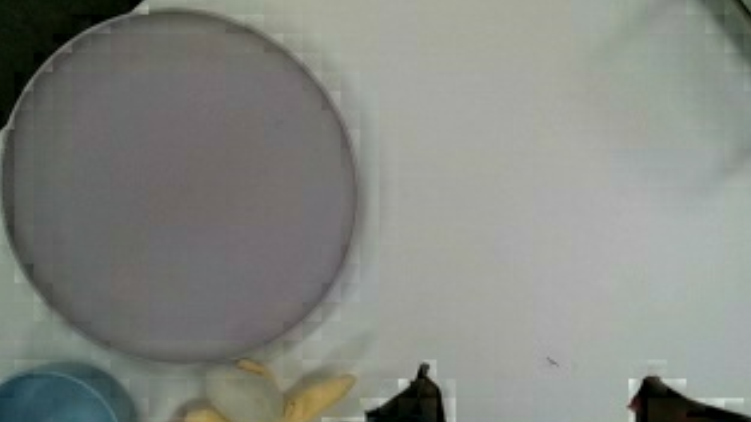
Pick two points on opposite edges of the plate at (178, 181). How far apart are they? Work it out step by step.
Actual size ≈ 24.3 cm
Edges: (1, 185), (356, 185)
Apparent size = 356 − 1 = 355 px
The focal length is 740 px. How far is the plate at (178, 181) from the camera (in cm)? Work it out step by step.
Distance = focal length × actual size / apparent size = 740 × 24.3 / 355 = 50.7 cm
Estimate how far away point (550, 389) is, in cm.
52.7
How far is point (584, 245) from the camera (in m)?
0.532
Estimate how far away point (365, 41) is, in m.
0.539
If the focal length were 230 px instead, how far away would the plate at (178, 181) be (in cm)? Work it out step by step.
Distance = focal length × actual size / apparent size = 230 × 24.3 / 355 = 15.7 cm
